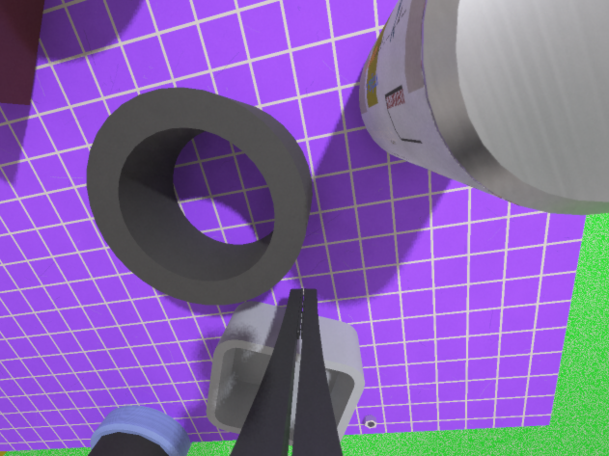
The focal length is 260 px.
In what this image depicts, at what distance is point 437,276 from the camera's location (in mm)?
181

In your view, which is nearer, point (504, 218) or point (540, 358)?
point (504, 218)

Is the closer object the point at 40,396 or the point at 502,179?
the point at 502,179

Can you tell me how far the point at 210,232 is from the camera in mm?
183

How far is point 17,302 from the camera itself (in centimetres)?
21.9

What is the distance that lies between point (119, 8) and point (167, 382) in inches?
10.89

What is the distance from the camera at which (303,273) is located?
0.19 meters

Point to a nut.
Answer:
[370, 421]

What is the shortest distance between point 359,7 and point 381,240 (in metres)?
0.13

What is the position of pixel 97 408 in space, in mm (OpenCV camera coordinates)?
(-204, 178, 260)

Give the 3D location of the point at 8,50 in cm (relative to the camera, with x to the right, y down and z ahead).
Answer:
(-15.4, -9.2, 13.8)

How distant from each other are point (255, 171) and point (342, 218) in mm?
63

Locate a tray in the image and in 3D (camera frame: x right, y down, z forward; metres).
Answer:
(250, 366), at (-0.045, 0.116, 0.220)

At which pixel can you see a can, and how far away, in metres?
[500, 96], 0.046 metres

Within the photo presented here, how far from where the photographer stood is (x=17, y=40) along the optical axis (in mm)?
139

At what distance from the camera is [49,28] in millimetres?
146

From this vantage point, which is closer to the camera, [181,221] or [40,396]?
[181,221]

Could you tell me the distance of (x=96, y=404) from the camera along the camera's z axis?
0.846 feet

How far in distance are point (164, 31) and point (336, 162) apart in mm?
117

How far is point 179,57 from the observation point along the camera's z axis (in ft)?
0.48
